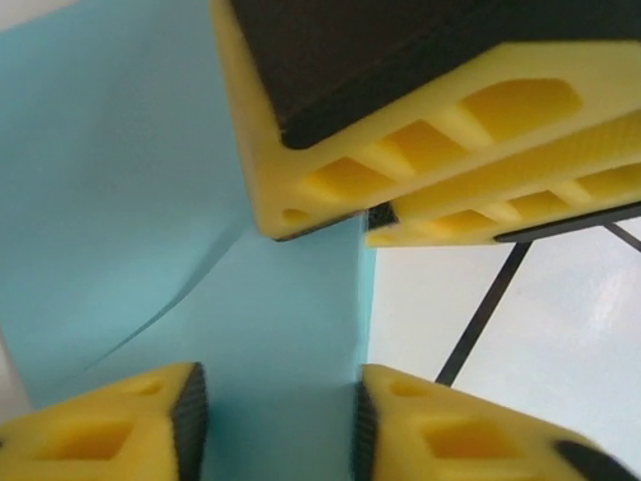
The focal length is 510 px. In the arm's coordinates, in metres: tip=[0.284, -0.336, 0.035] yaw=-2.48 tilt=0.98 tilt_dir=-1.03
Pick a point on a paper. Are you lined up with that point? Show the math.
Paper: at (74, 137)
Where the gripper would land if lowered vertically: (261, 401)
Offset right in the picture ≈ -0.053 m
Offset up in the picture ≈ 0.069 m
Picture right, in the arm's axes = (cos(yaw), sin(yaw)) = (cos(-2.48), sin(-2.48)) = (-0.789, -0.614)
Picture up, in the arm's axes = (-sin(yaw), cos(yaw)) = (0.614, -0.789)
Move = offset right × picture right + offset up × picture up = -0.053 × (-0.789, -0.614) + 0.069 × (0.614, -0.789) = (0.084, -0.022) m
Goal = tip + move = (0.284, -0.336) + (0.084, -0.022) = (0.368, -0.358) m
Distance to move = √(0.084² + (-0.022)²) = 0.087 m
Lined up (within 0.02 m)? 0.087 ≥ 0.02, so no
